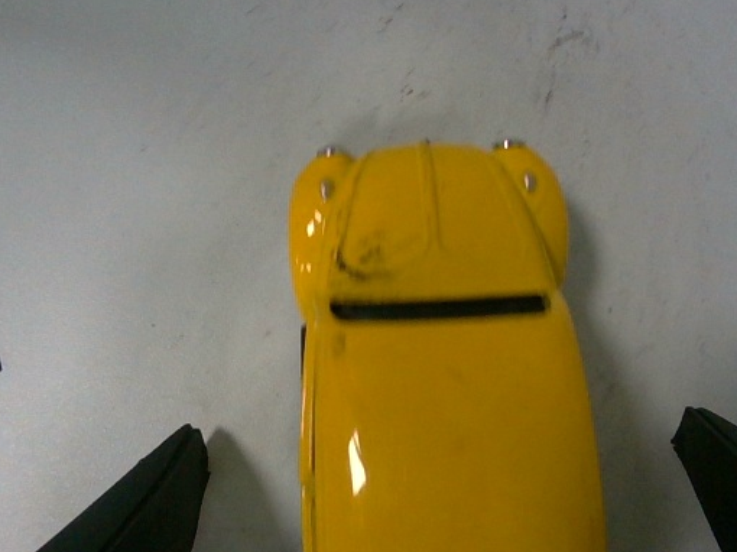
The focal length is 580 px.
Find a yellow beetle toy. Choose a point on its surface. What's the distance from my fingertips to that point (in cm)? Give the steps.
Where the fingertips would meet: pixel (415, 432), depth ≈ 10.0 cm
Yellow beetle toy: pixel (445, 428), depth ≈ 7.7 cm
Ahead = object depth − fingertip depth = 7.7 − 10.0 = -2.3 cm
Right of the fingertips ≈ 0.2 cm
Down from the fingertips ≈ -0.6 cm
Total distance = √(ahead² + right² + down²) = √((-2.3)² + 0.2² + (-0.6)²) = 2.4 cm
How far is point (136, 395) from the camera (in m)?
0.105
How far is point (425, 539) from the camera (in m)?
0.073
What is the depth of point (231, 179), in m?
0.118
